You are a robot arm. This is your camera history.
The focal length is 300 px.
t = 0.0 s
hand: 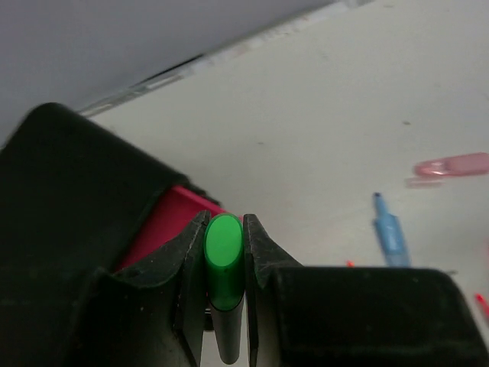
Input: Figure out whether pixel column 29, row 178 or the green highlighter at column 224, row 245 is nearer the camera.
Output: the green highlighter at column 224, row 245
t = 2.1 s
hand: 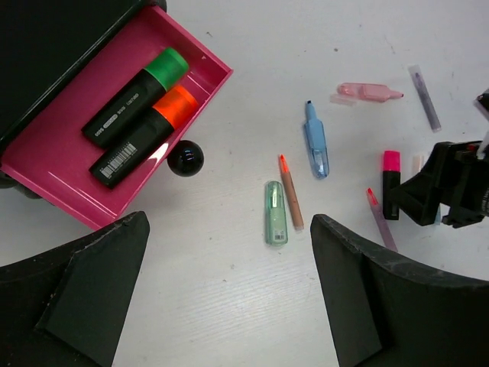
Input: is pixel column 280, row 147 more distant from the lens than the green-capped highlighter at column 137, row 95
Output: yes
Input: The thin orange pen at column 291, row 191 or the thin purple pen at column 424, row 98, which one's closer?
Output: the thin orange pen
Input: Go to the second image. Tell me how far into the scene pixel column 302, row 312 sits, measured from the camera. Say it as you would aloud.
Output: thirty-nine centimetres
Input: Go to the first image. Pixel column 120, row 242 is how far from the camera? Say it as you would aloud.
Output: twenty-five centimetres
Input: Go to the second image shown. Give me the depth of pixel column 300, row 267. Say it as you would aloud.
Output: forty centimetres
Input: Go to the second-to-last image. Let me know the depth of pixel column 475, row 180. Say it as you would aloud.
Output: thirty-eight centimetres
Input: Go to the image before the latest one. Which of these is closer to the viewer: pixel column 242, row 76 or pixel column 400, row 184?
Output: pixel column 400, row 184
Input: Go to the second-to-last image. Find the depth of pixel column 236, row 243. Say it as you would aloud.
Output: eleven centimetres
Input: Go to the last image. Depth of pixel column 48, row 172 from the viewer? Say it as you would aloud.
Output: twenty-three centimetres
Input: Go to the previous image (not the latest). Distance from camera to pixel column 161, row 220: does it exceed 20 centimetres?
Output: yes
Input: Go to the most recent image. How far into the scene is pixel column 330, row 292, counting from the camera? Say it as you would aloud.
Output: twelve centimetres
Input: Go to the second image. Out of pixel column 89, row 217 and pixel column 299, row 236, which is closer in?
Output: pixel column 89, row 217
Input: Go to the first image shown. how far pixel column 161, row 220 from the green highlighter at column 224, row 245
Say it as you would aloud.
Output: twenty centimetres
